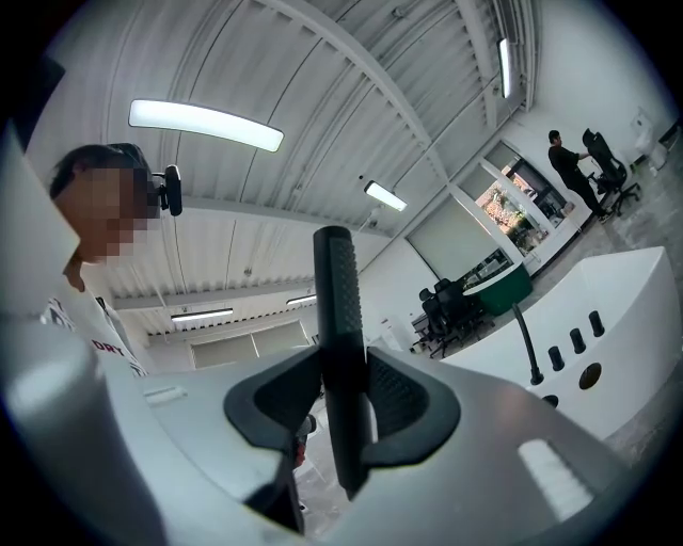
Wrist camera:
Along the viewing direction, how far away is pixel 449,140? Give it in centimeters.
210.0 cm.
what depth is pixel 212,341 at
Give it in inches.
129.6 in.
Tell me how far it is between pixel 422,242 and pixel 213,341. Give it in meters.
5.968 m.
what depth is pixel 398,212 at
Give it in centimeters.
337.7 cm.
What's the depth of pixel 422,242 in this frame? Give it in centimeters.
369.7 cm.
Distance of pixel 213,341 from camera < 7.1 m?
Yes.
